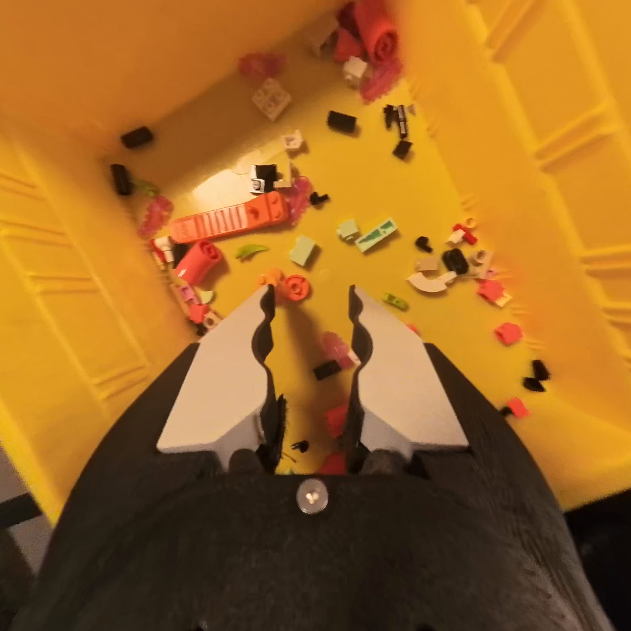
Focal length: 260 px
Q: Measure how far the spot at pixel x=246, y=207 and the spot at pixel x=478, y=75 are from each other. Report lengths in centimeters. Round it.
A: I get 12 centimeters.
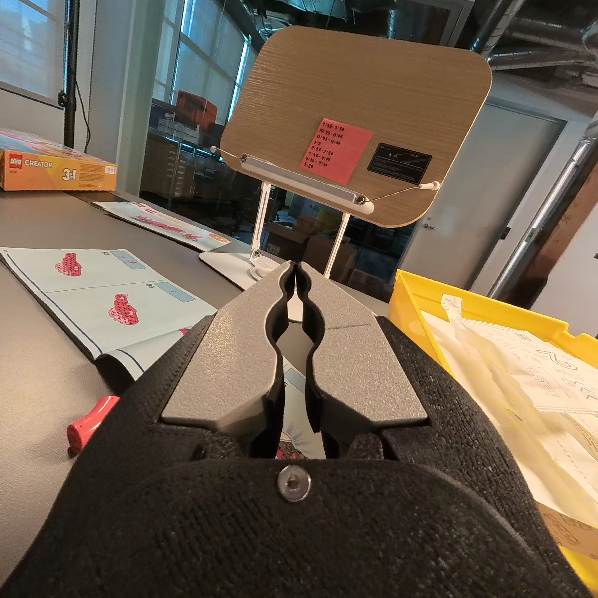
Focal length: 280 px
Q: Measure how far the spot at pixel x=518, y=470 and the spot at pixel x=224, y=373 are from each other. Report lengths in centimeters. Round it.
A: I get 7 centimeters.
